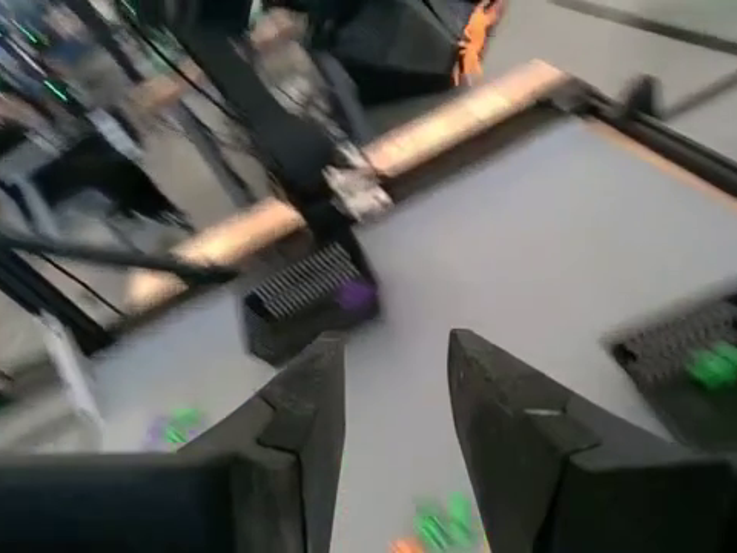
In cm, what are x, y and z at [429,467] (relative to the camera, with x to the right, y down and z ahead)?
(4.9, 15.5, 40.9)

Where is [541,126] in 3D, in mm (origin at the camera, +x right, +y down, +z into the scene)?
(221, -192, 650)

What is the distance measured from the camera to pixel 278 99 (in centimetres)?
57.5

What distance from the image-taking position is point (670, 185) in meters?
0.514

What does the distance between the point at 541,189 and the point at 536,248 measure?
0.303 feet

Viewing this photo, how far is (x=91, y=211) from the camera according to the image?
6.845ft

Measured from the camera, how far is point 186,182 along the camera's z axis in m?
2.839

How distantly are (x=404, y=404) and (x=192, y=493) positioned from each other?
0.438 m

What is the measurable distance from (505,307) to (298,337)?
20.5 centimetres

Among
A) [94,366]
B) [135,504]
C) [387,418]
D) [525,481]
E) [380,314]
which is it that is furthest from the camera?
[94,366]

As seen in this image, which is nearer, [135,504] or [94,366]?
[135,504]

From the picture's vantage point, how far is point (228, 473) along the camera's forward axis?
0.034 m

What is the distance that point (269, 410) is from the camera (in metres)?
0.068

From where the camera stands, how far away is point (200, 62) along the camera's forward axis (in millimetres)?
542

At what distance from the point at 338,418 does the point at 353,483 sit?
0.367 metres

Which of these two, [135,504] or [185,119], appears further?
[185,119]

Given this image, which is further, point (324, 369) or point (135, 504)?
point (324, 369)

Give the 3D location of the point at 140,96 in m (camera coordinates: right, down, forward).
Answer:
(-0.840, -0.664, 1.787)

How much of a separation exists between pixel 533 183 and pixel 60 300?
59.4 centimetres

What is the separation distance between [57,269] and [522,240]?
58.1 centimetres

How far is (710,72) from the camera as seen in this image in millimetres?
2005

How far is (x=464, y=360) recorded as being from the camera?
0.093 metres

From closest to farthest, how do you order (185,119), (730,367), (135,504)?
(135,504) → (730,367) → (185,119)
